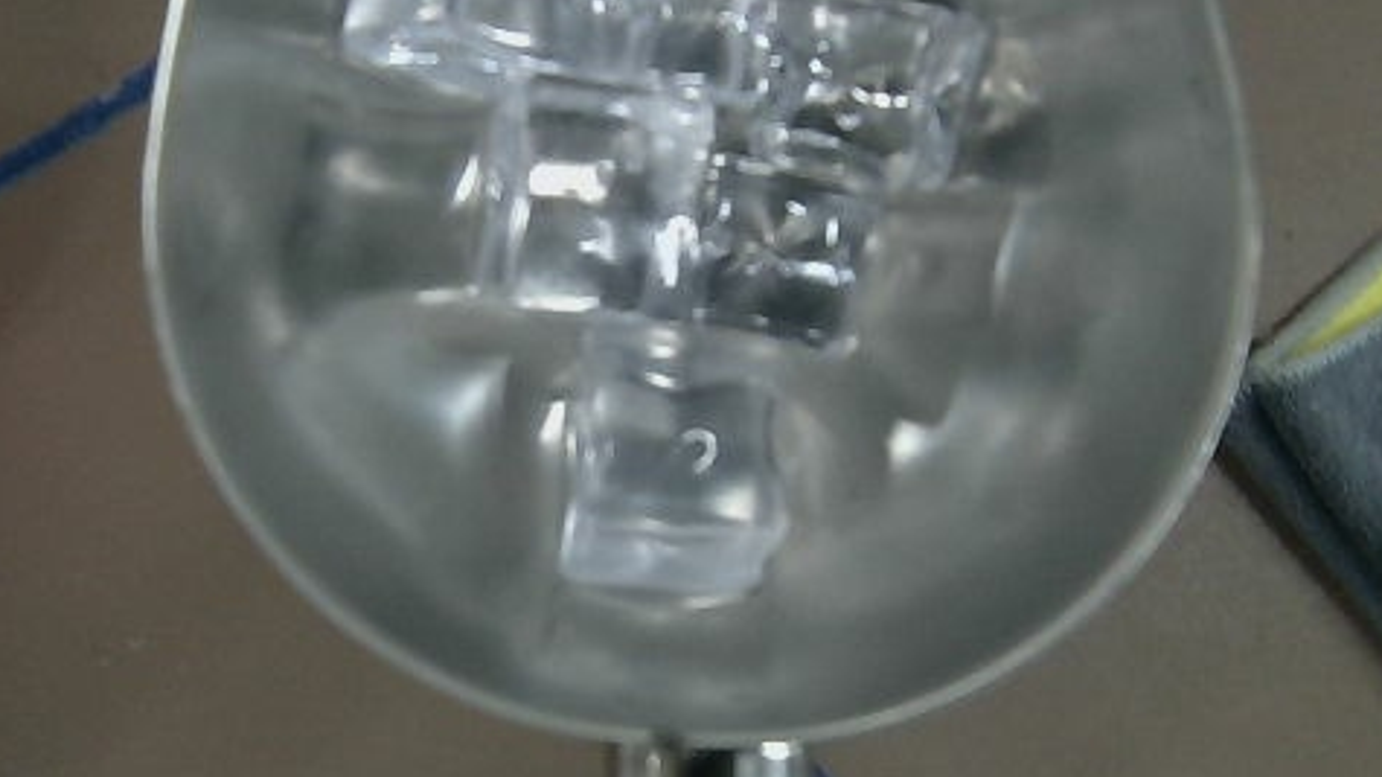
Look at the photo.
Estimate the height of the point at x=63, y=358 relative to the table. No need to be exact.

Its height is 0 cm.

